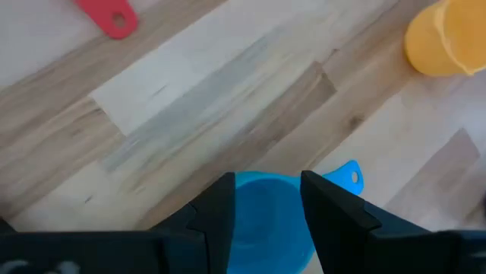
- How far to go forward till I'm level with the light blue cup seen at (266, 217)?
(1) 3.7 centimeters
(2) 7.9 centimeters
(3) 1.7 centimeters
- (2) 7.9 centimeters
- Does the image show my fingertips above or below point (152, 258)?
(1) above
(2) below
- (1) above
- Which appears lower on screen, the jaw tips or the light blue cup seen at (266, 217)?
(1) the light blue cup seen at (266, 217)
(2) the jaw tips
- (1) the light blue cup seen at (266, 217)
